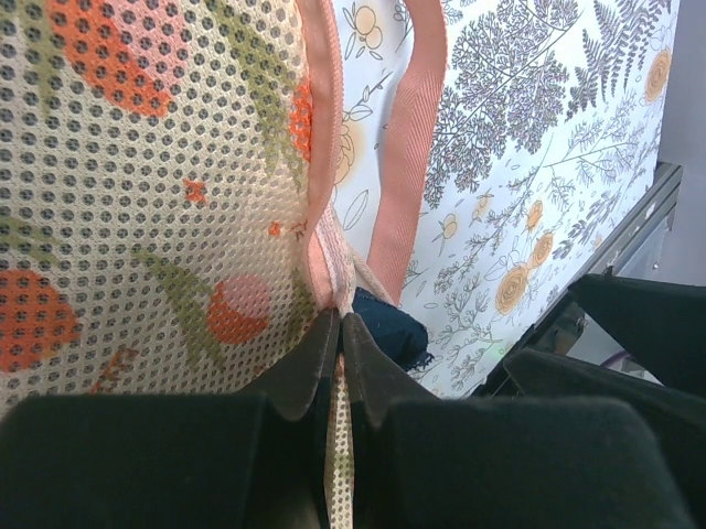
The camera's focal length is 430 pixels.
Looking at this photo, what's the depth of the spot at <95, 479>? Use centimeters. around 3.0 centimeters
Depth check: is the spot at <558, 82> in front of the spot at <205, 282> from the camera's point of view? no
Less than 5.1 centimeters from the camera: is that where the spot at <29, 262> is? no
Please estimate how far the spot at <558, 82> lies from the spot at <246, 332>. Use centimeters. around 24.4 centimeters
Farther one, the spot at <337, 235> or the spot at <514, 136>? the spot at <514, 136>
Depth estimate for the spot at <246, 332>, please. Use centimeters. around 13.2 centimeters
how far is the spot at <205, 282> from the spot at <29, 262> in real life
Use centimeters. around 4.0 centimeters
